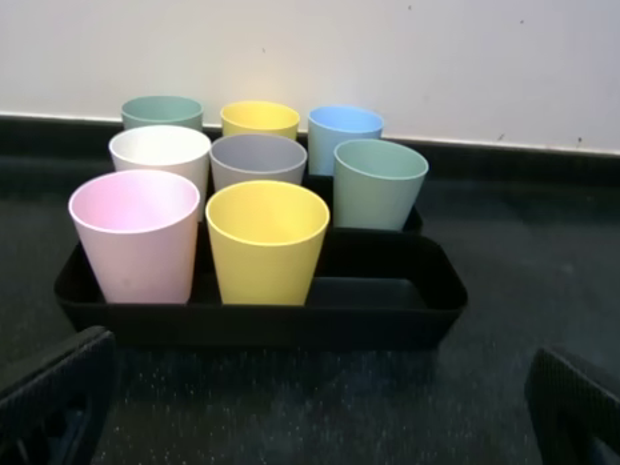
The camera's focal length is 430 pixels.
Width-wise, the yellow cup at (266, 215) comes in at 6 cm.
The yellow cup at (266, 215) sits 30 cm from the camera.
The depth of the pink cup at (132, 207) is 29 cm.
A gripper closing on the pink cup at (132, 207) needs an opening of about 7 cm.
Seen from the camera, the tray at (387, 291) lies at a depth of 34 cm.
